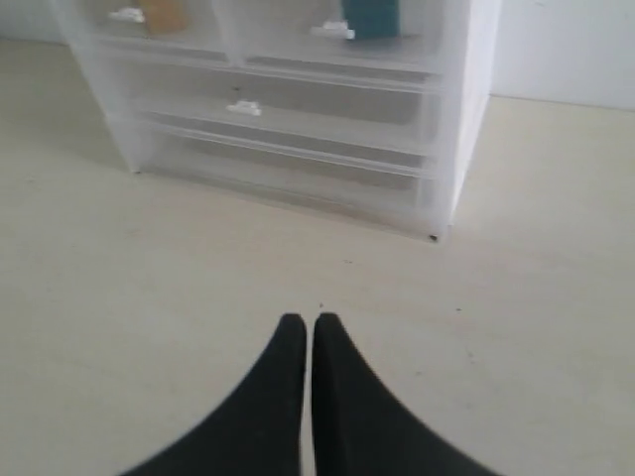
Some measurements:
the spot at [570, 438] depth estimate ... 301 mm
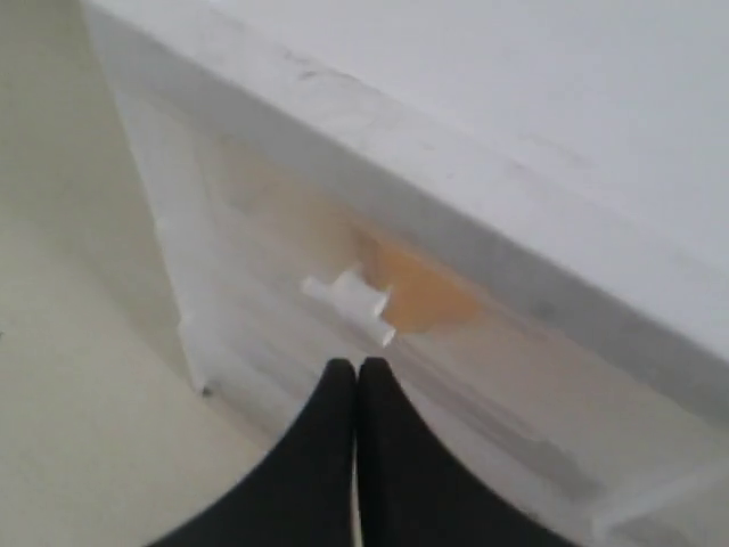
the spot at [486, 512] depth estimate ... 65 mm
